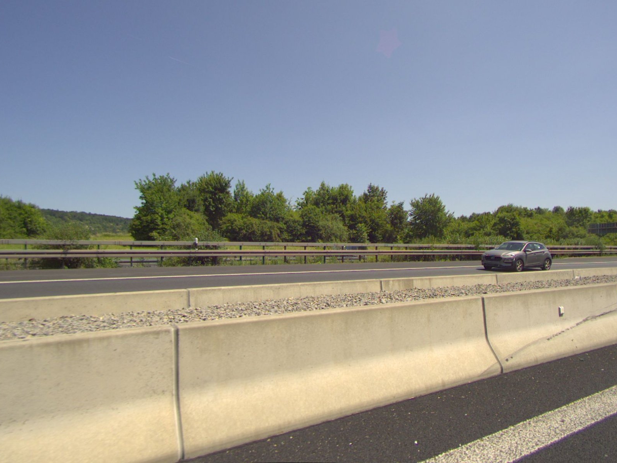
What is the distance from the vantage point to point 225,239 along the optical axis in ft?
63.8

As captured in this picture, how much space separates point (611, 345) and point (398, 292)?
9.62 ft

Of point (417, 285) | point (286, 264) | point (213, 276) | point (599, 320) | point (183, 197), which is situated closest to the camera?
point (599, 320)

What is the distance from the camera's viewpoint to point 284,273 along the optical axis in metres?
14.5

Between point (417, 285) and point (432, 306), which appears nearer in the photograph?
point (432, 306)

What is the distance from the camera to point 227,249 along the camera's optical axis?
1933 cm

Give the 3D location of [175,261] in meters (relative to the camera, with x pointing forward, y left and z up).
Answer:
(18.65, 6.63, -1.41)

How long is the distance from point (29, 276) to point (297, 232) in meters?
35.1

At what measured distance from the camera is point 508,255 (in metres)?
20.7

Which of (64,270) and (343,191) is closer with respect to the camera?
(64,270)

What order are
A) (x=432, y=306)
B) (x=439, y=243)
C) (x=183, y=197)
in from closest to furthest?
(x=432, y=306) < (x=439, y=243) < (x=183, y=197)

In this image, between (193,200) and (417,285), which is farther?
(193,200)

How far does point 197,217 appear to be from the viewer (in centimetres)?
4336

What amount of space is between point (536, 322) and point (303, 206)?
141 ft

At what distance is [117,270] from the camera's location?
13985 millimetres

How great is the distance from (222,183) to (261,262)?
35.3 metres

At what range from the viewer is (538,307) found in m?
5.23

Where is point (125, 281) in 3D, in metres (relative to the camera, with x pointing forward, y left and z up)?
(11.34, 5.57, -1.46)

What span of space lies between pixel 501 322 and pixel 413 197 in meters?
56.5

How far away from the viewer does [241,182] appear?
62.8 m

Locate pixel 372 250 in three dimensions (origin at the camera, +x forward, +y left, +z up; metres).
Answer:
(24.31, -4.07, -1.16)

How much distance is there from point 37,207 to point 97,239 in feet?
241

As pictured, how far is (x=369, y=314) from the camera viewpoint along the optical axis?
3632mm
